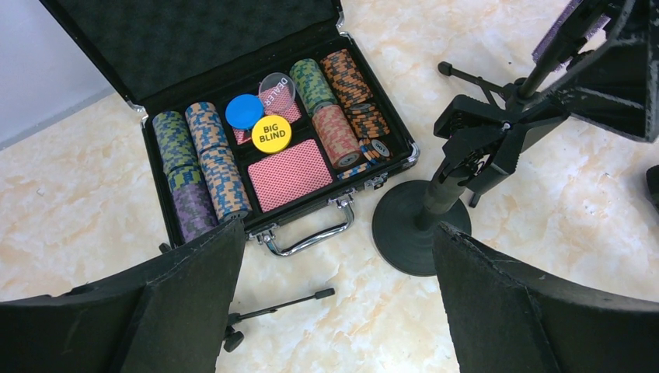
Q1. Looking down from my wrist, is the round-footed clip stand at pixel x=403, y=241 off to my left?
A1. no

Q2. Tell me the along-axis distance from the gripper's tips to the round-footed clip stand at pixel x=403, y=241. I need it in millimeters.
A2. 111

